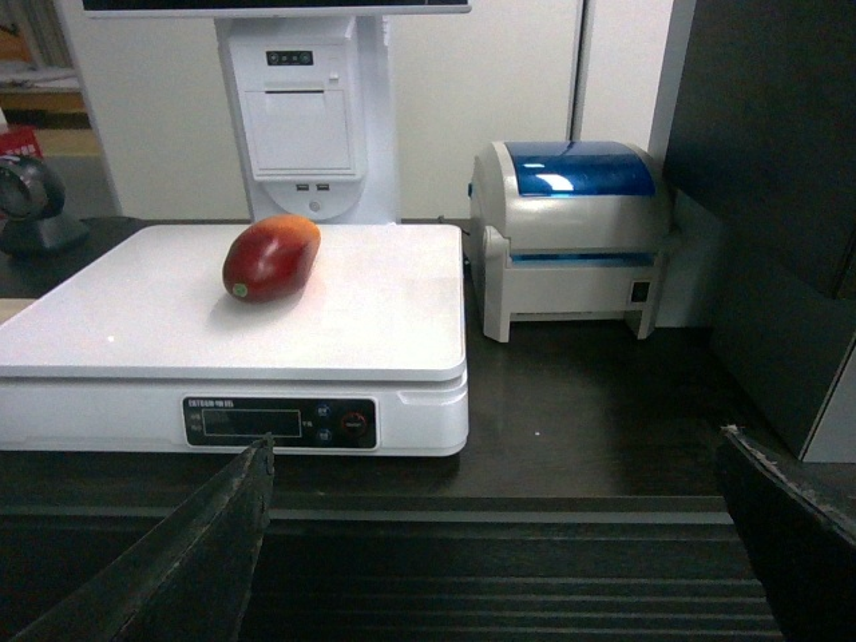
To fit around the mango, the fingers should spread 2.5 in.
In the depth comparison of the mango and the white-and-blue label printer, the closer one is the mango.
